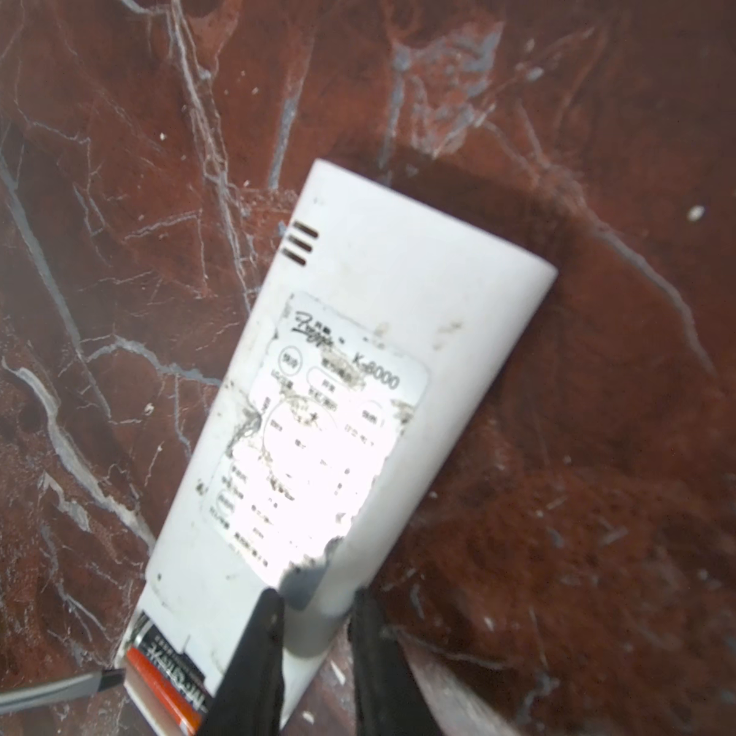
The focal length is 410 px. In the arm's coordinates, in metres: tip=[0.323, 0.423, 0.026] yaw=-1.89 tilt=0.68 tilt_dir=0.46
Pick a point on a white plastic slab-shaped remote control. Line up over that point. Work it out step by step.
White plastic slab-shaped remote control: at (399, 300)
Spot straight below the gripper: (308, 607)
Gap right in the image: about 0.022 m
Gap up in the image: about 0.063 m
Image right, in the arm's axes = (cos(yaw), sin(yaw)) = (cos(-1.89), sin(-1.89)) = (-0.314, -0.949)
Image up, in the arm's axes = (-sin(yaw), cos(yaw)) = (0.949, -0.314)
Move = gap right * image right + gap up * image up = 0.022 * (-0.314, -0.949) + 0.063 * (0.949, -0.314) = (0.053, -0.041) m
Target = tip + move = (0.323, 0.423) + (0.053, -0.041) = (0.376, 0.382) m
Length of the move = sqrt(0.053^2 + (-0.041)^2) = 0.067 m
Lined up before the move (within 0.02 m)? 0.067 >= 0.02, so no
